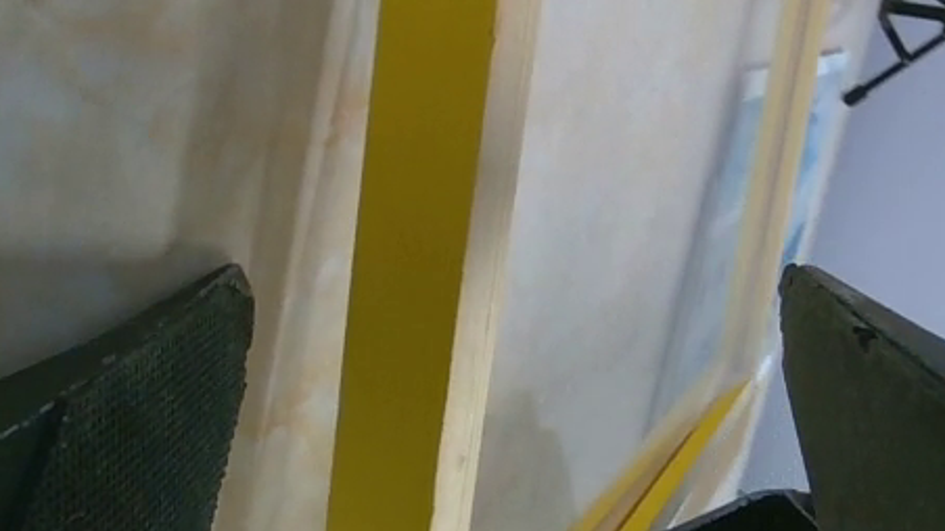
sideways offset the yellow bar seen at [398, 228] vs gripper
I need it in centimeters.

left by 1.8 cm

